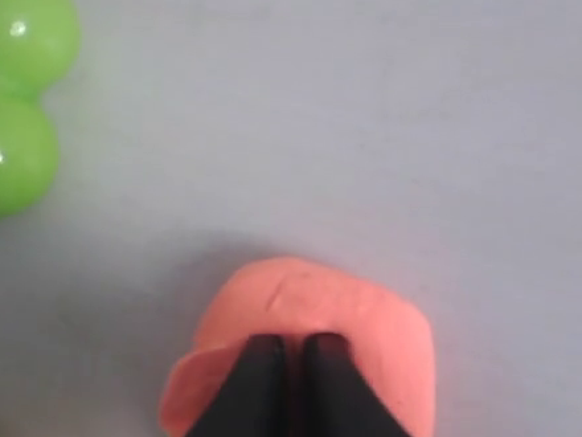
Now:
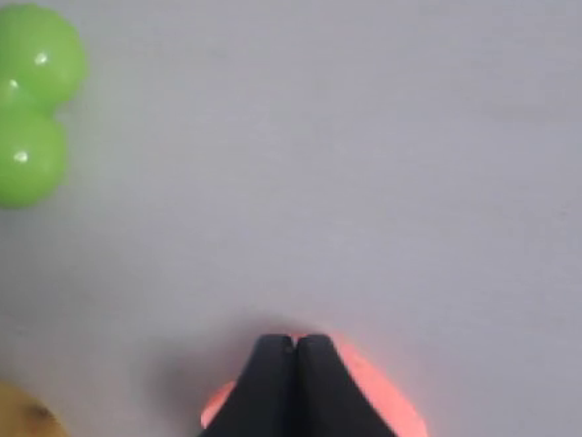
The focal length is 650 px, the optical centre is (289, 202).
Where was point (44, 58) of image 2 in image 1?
[22, 28]
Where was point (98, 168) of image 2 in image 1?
[97, 167]
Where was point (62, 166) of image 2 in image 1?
[49, 167]
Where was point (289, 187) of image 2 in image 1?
[337, 197]
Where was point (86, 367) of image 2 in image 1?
[85, 414]
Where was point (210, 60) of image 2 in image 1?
[237, 28]
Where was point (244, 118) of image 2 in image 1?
[279, 105]
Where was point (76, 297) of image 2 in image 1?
[71, 327]
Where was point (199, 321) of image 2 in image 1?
hidden
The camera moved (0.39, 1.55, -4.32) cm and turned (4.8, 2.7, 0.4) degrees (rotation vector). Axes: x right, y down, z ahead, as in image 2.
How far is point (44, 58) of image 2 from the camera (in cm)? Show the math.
Same point in image 1: (22, 28)
Lens distortion: small
Without the rotation = (22, 28) rotated by (-4.8, -2.7, -0.4) degrees = (-10, 84)
Disparity in x = -10 - 44 = -54 px
Pixels from centre = -10 - 289 = -299 px
Depth = (focal length * move right - pixels from centre * move ahead) / disparity = (650 * 0.39 - (-299) * (-4.32)) / (-54) = (253.5 - 1291.68) / (-54) = -1038.18 / (-54) = 19.2 cm
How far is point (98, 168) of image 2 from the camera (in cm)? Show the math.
Same point in image 1: (97, 167)
Lens distortion: small
Without the rotation = (97, 167) rotated by (-4.8, -2.7, -0.4) degrees = (63, 223)
Disparity in y = 223 - 168 = 55 px
Pixels from centre = 223 - 202 = 21 px
Depth = (focal length * move down - pixels from centre * move ahead) / disparity = (650 * 1.55 - 21 * (-4.32)) / 55 = (1007.5 - (-90.72)) / 55 = 1098.22 / 55 = 20.0 cm
